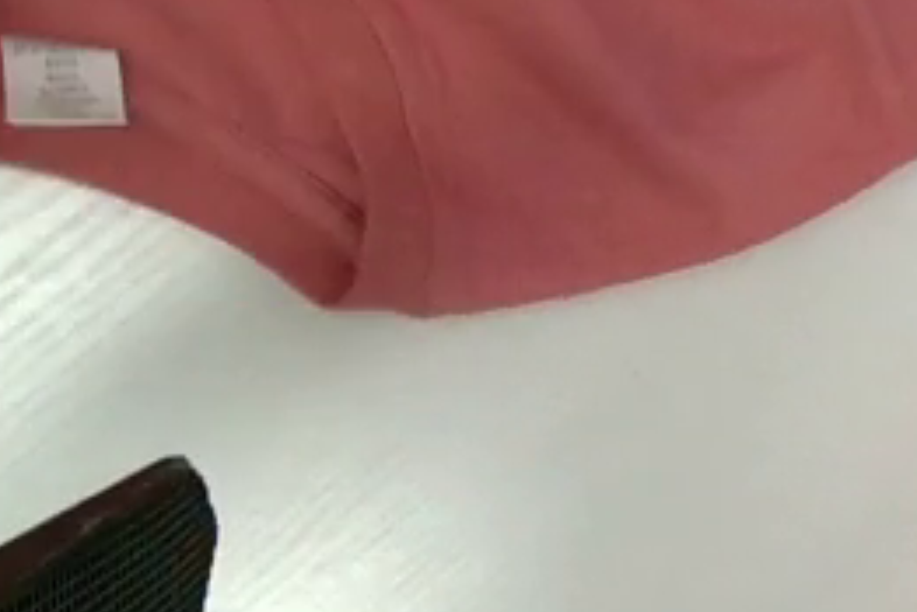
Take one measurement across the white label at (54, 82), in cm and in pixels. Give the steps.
Physical span ≈ 2.6 cm
Edge pixels: (5, 82), (120, 82)
Span in pixels = 120 − 5 = 115 px
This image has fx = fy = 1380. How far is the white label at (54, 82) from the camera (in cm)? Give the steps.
Depth = focal length × physical span ÷ span in pixels = 1380 × 2.6 ÷ 115 = 31.2 cm
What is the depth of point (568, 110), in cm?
36.6
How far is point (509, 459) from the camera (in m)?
0.365
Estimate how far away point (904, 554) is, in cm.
40.2
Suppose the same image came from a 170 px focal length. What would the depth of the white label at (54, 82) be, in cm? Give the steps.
Depth = focal length × physical span ÷ span in pixels = 170 × 2.6 ÷ 115 = 3.8 cm
